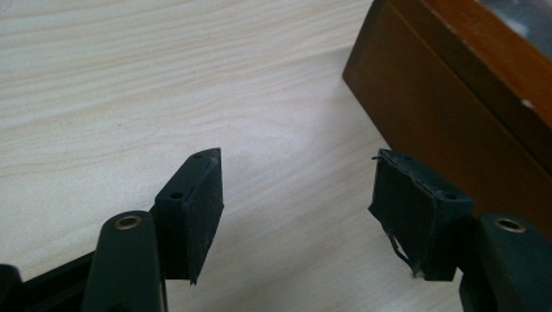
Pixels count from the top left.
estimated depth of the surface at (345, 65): 6.0 inches
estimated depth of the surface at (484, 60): 3.5 inches
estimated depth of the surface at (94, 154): 4.9 inches
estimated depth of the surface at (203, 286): 4.1 inches
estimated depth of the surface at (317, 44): 6.7 inches
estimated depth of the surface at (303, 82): 6.2 inches
